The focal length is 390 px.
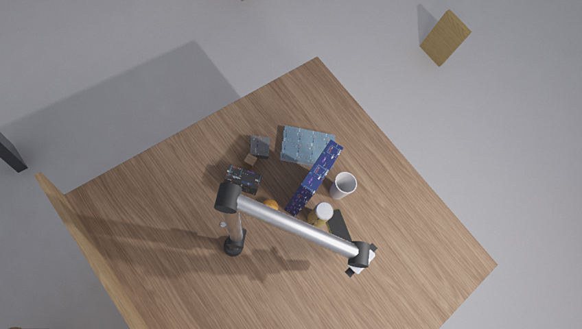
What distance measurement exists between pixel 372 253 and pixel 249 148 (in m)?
0.653

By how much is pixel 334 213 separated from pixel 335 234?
0.262 ft

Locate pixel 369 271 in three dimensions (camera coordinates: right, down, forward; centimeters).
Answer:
(29.1, 39.6, 145.9)

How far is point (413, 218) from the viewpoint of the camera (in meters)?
1.578

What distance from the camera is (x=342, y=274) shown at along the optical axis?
4.703ft

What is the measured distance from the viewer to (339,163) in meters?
1.606

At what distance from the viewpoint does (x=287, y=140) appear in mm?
1566

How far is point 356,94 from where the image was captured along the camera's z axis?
2825 millimetres

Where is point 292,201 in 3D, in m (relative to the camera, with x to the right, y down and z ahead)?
(0.006, 0.127, 1.367)

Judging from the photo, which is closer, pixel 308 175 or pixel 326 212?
pixel 308 175

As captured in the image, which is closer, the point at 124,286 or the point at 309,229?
the point at 309,229

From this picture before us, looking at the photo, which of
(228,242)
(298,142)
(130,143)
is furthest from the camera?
(130,143)

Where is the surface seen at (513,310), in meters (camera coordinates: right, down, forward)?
(1.375, 0.903, 2.437)

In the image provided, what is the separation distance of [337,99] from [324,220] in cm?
59.7

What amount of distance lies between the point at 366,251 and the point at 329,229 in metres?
0.492

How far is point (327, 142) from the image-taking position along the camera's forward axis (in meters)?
1.600

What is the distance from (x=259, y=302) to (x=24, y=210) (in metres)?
1.526

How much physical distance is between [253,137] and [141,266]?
61.0 cm

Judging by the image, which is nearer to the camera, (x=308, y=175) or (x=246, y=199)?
(x=246, y=199)

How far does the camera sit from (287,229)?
934 millimetres

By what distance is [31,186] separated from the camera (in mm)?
2141

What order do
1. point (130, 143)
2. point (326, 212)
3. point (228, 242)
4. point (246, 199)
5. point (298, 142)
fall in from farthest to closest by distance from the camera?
point (130, 143) > point (298, 142) > point (326, 212) > point (228, 242) > point (246, 199)

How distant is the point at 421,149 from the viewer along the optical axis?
2.757 m
